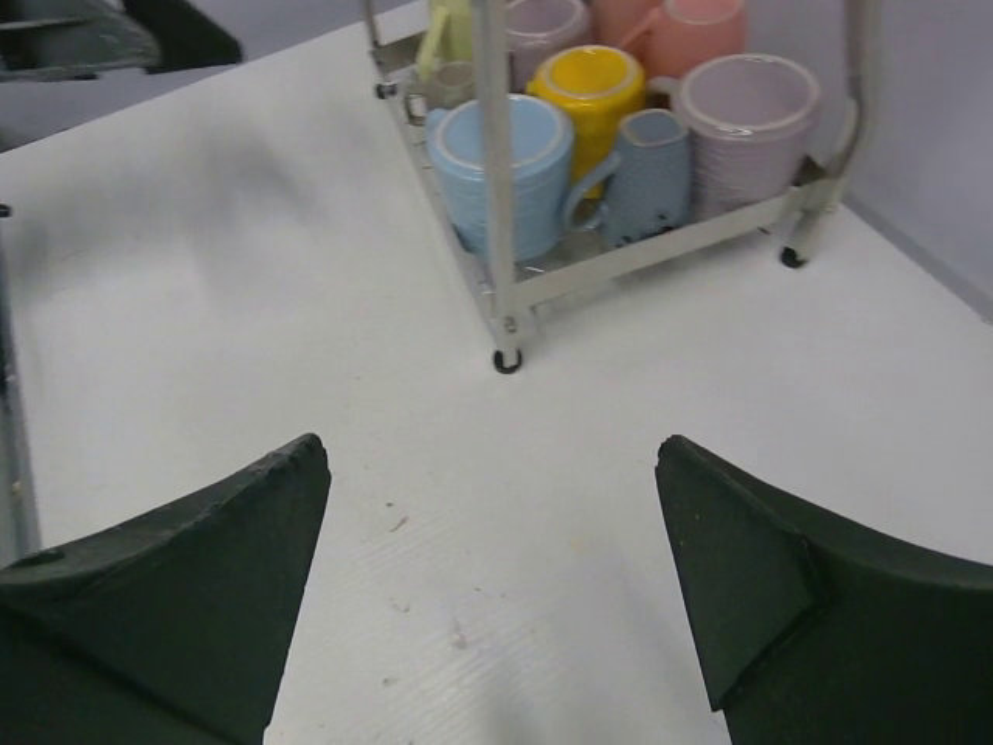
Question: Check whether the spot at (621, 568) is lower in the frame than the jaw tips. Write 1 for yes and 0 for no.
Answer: 1

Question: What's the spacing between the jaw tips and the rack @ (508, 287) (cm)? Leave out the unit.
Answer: 25.4

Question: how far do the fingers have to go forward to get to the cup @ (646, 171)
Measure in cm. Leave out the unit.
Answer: 28.2

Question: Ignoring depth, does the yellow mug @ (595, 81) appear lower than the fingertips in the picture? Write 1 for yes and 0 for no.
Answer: 0

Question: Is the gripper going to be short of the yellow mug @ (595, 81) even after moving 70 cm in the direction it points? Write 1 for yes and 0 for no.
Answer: 0

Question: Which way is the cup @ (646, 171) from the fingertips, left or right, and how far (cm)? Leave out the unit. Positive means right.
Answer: 10.0

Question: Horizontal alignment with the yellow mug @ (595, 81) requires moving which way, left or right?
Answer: right

